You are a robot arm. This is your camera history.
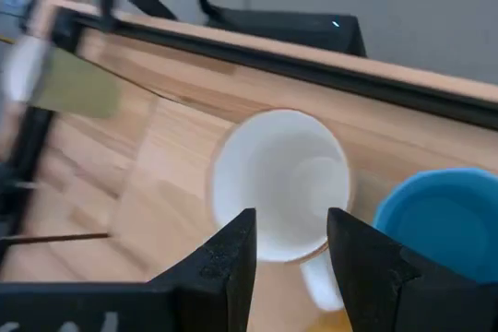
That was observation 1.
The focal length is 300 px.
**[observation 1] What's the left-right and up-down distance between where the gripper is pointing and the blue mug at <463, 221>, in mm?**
right by 141 and down by 63

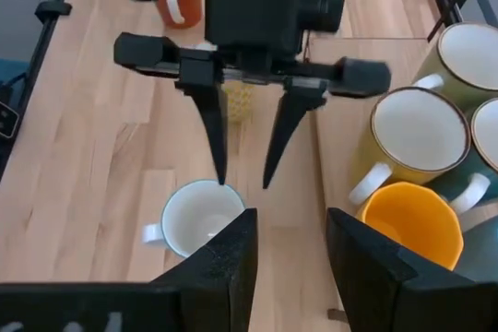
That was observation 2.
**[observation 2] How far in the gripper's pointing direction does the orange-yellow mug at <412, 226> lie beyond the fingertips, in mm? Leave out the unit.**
184

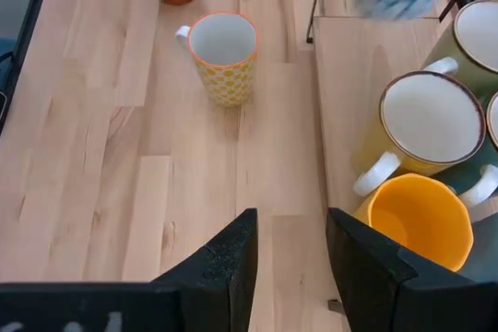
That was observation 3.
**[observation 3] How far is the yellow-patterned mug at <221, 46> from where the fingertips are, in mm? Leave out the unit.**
350

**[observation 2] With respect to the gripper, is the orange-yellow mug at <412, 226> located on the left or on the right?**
right

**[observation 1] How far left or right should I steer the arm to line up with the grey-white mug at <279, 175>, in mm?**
left by 3

